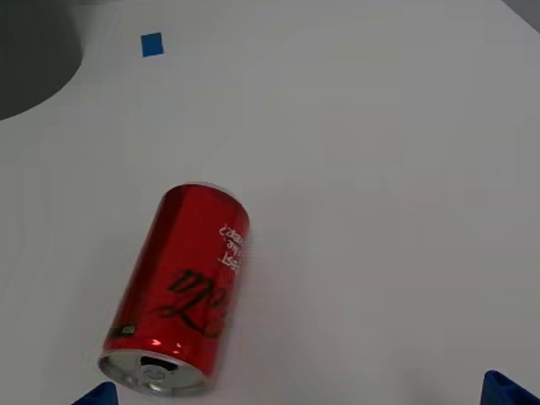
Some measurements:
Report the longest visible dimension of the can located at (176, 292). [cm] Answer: about 11.3 cm
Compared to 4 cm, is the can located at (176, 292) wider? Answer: yes
